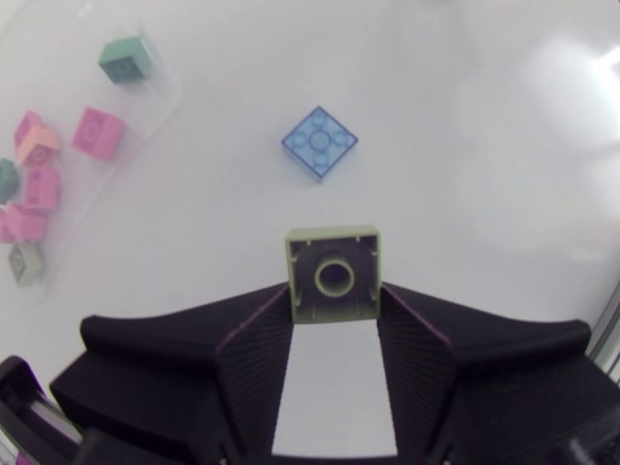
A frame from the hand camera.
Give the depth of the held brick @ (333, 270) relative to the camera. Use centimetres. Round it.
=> About 10 centimetres.
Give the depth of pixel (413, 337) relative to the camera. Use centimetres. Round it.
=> About 7 centimetres.
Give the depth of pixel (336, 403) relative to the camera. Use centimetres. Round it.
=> About 17 centimetres.
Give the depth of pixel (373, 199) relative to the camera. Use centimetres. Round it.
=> About 17 centimetres.
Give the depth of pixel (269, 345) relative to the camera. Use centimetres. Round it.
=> About 8 centimetres.
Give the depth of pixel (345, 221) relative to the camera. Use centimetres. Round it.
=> About 17 centimetres.
